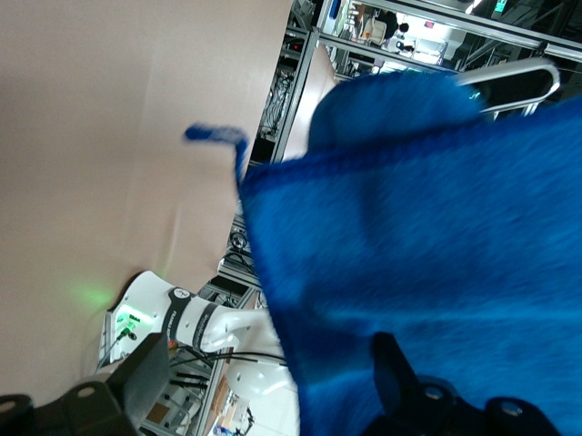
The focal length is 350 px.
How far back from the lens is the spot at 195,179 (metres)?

Depth: 0.988 m.

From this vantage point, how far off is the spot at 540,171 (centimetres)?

The depth is 12.7 cm.

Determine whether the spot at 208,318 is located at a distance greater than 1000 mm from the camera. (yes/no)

no

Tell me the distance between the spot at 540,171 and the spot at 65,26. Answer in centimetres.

Roughly 54.8 cm.

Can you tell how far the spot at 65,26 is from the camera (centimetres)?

The camera is 44.7 cm from the spot at 65,26.

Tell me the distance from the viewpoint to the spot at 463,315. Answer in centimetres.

It's 14.3 cm away.

